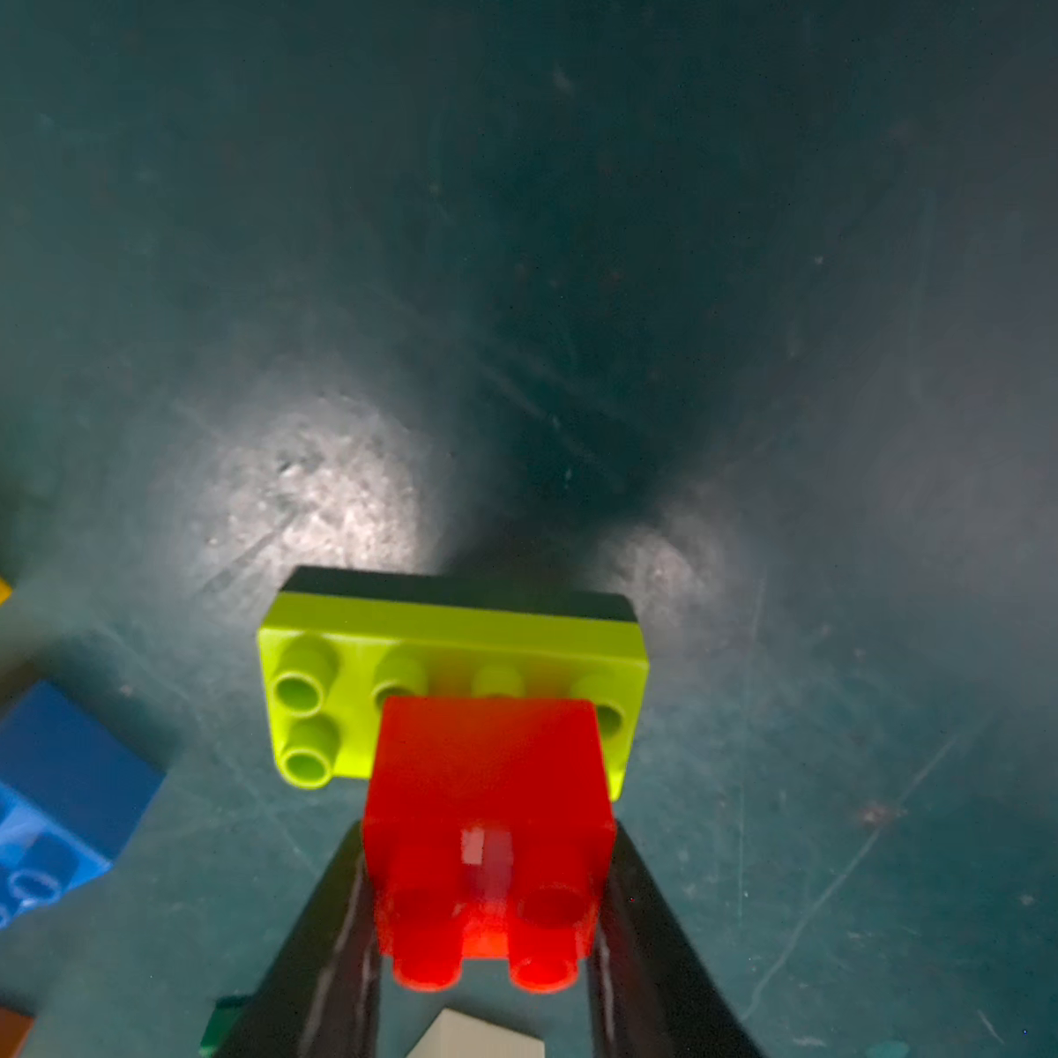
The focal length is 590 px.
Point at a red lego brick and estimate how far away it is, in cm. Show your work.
Location: (488, 821)
Opposite edges: (364, 842), (611, 846)
Apparent size = sqrt((611 - 364)^2 + (846 - 842)^2) = 247 px
Physical size: about 2.9 cm
Depth = focal length * physical size / apparent size = 590 * 2.9 / 247 = 6.9 cm
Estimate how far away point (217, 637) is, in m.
0.112
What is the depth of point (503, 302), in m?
0.083
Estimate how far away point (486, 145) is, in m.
0.075
